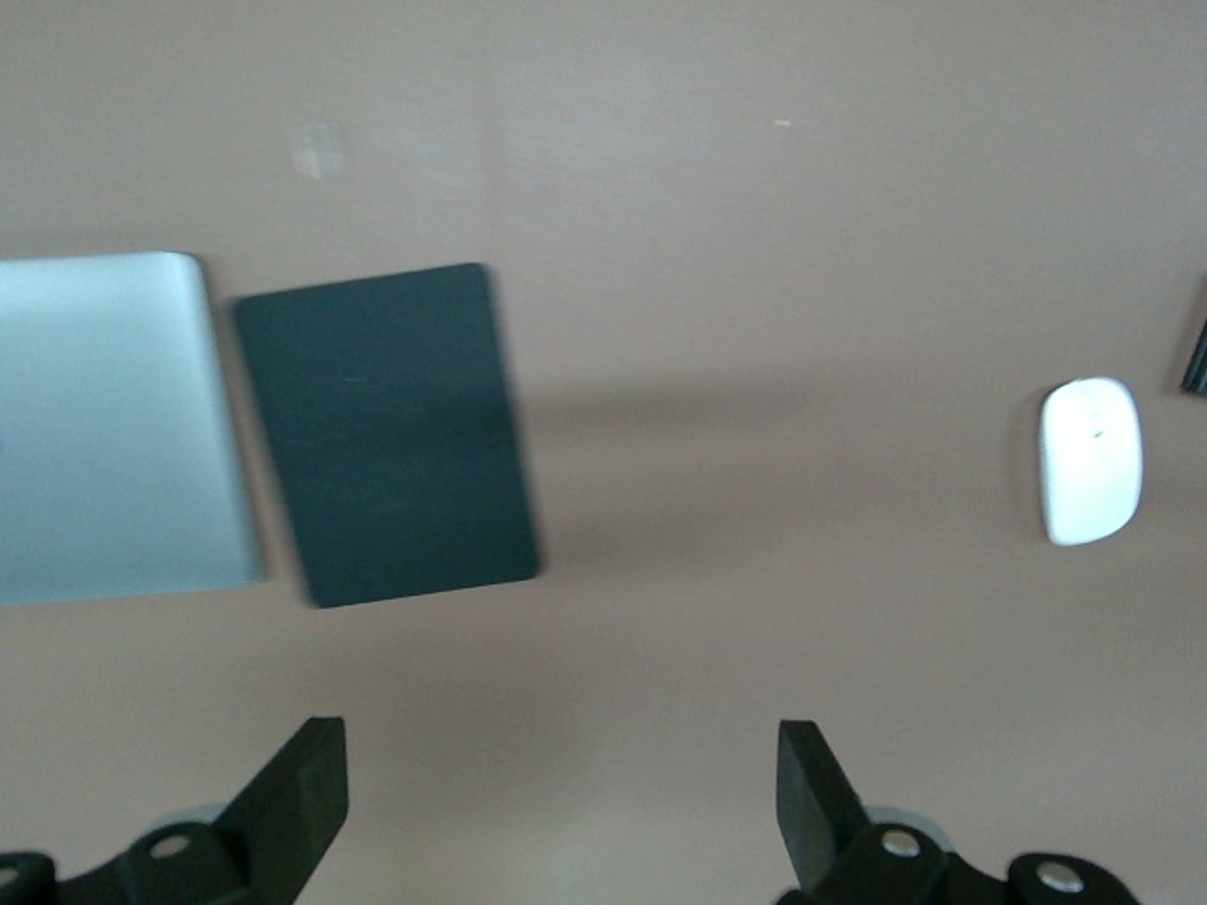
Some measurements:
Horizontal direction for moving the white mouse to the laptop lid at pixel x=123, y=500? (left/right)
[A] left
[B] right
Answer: A
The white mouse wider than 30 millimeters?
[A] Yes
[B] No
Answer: A
